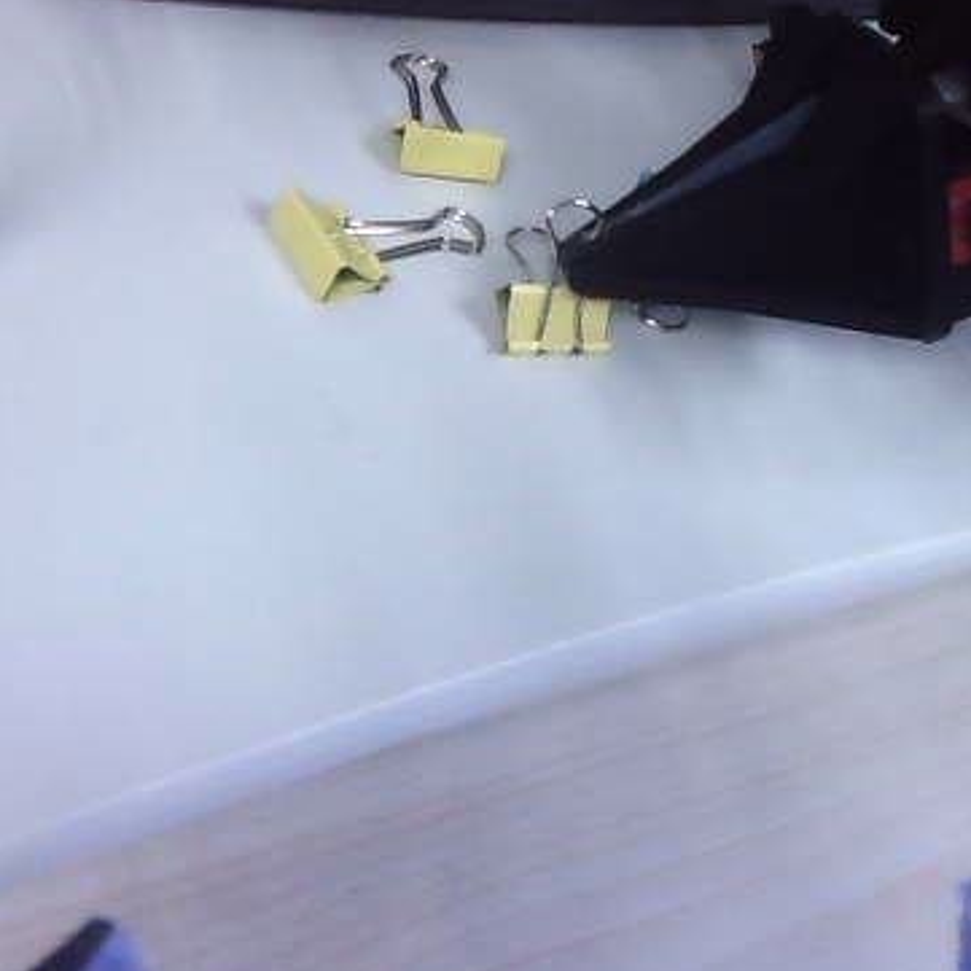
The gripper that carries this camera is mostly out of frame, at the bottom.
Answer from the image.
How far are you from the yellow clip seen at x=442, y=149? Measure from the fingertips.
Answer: About 0.241 metres
